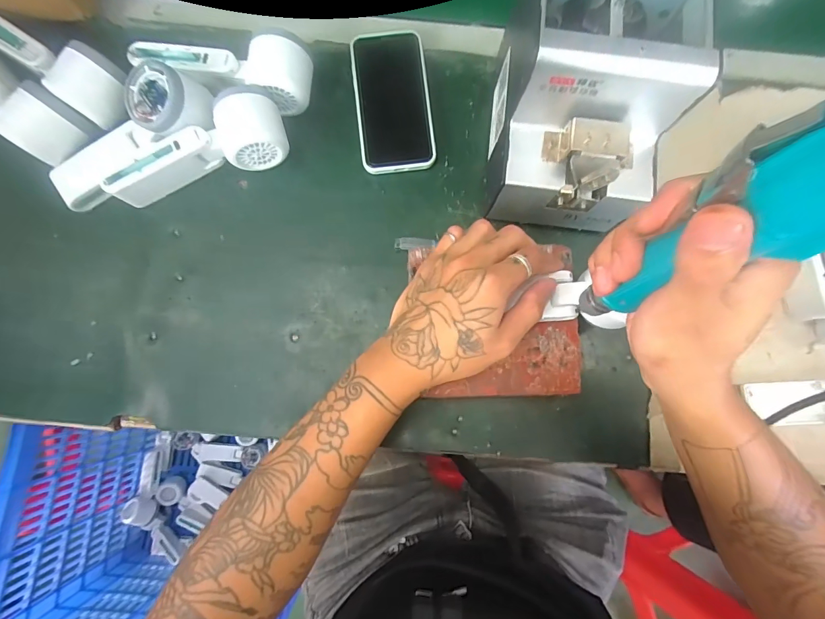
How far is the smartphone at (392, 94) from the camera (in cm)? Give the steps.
Edges: (384, 32), (400, 172)
True size parallel to the image plane ≈ 14.2 cm
Size in pixels = √((400 − 384)² + (172 − 32)²) = 141 px
Focal length ≈ 390 px
Distance = focal length × true size / size in pixels = 390 × 14.2 / 141 = 39.3 cm
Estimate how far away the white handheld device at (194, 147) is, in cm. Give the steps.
Edges: (101, 184), (285, 128)
True size parallel to the image plane ≈ 18.1 cm
Size in pixels = √((285 − 101)² + (184 − 128)²) = 192 px
Distance = focal length × true size / size in pixels = 390 × 18.1 / 192 = 36.8 cm
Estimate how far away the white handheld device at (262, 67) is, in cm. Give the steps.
Edges: (130, 45), (309, 104)
True size parallel to the image plane ≈ 18.0 cm
Size in pixels = √((309 − 130)² + (104 − 45)²) = 188 px
Distance = focal length × true size / size in pixels = 390 × 18.0 / 188 = 37.3 cm
